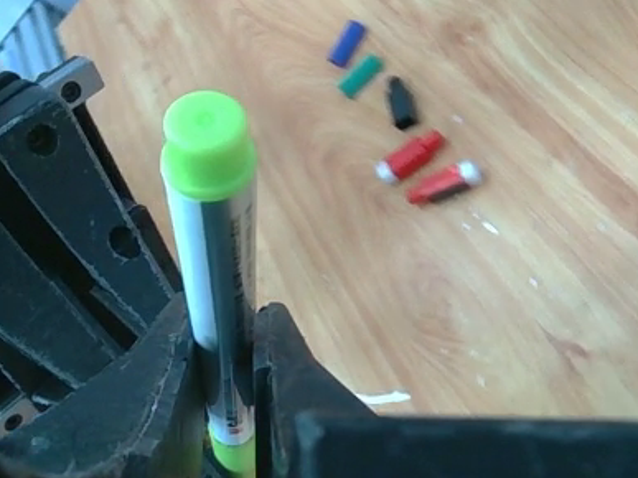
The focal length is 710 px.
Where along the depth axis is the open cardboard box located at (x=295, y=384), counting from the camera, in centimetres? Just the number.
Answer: Can't see any open cardboard box
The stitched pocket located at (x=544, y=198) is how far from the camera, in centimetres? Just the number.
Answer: Stitched pocket not found
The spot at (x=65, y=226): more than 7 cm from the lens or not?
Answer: Yes
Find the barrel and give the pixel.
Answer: (x=216, y=267)
